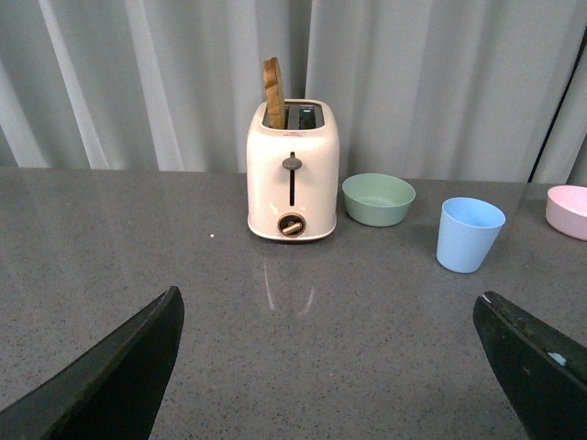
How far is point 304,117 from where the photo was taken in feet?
1.830

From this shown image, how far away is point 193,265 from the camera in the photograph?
50.0 centimetres

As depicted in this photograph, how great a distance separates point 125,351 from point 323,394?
30.0cm

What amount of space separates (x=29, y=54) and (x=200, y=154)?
1.137ft

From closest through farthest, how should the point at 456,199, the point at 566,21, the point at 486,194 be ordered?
1. the point at 456,199
2. the point at 566,21
3. the point at 486,194

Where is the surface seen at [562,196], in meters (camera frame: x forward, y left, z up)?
(0.638, -0.475, 0.050)

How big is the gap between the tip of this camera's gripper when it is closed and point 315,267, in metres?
0.403

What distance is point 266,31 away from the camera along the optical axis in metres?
0.602

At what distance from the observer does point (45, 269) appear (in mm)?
491

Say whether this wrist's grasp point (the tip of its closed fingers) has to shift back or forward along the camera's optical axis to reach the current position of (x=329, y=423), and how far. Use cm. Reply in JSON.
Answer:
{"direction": "forward", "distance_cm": 21.1}

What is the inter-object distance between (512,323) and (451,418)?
29.0cm

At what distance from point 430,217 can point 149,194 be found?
510mm

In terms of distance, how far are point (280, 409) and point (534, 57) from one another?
686 mm

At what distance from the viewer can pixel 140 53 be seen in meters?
0.633

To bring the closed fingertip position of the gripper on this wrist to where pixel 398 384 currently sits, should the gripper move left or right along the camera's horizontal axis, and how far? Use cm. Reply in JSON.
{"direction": "right", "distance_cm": 9.1}

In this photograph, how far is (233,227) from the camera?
0.586 metres

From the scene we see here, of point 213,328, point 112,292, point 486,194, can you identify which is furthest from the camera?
point 486,194

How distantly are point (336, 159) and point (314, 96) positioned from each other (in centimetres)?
22.2

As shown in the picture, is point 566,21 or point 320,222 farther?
point 566,21

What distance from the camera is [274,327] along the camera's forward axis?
40.6cm

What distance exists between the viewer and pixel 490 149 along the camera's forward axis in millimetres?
718

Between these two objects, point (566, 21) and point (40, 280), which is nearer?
point (40, 280)

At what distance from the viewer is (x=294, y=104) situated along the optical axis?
629 millimetres

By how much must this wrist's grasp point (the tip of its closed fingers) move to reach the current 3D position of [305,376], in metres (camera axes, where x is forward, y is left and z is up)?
(0.251, -0.003, -0.125)

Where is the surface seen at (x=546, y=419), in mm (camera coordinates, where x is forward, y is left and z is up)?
(76, -53, -41)

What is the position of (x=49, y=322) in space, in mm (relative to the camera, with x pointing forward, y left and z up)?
(410, 276, -110)
